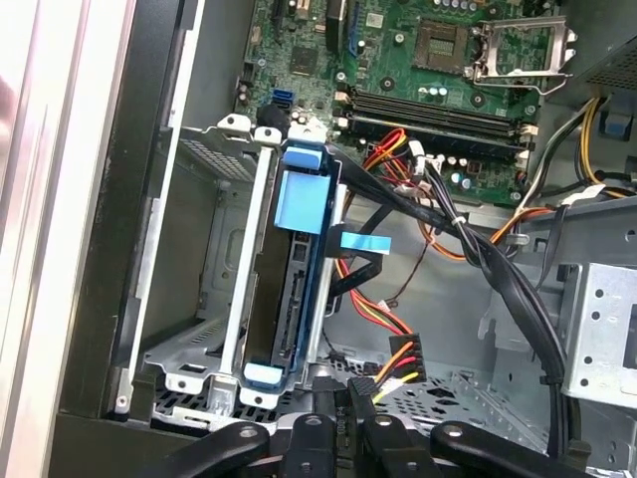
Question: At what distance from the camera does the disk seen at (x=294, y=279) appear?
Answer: Approx. 18 cm.

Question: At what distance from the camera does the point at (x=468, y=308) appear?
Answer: Approx. 34 cm.

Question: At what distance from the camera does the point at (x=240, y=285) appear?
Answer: Approx. 19 cm.

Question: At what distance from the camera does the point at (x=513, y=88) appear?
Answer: Approx. 31 cm.

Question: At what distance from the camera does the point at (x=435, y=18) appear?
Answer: Approx. 32 cm.

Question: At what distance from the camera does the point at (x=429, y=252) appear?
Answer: Approx. 34 cm.

